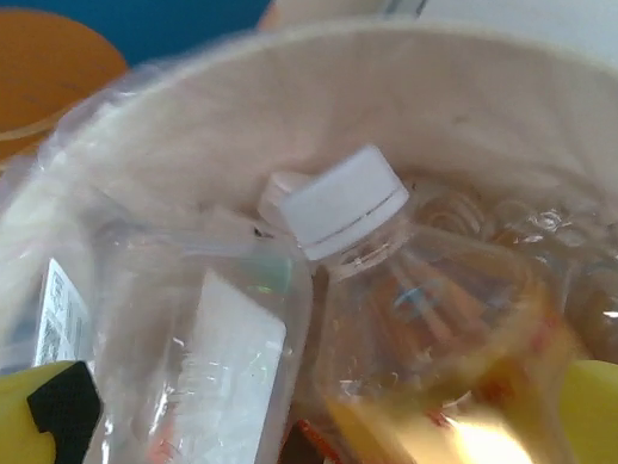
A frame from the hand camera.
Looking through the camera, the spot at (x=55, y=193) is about 15 centimeters away.
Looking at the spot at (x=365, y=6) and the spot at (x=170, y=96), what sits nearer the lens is the spot at (x=170, y=96).
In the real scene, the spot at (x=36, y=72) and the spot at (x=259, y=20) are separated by 17 centimeters, point to point.
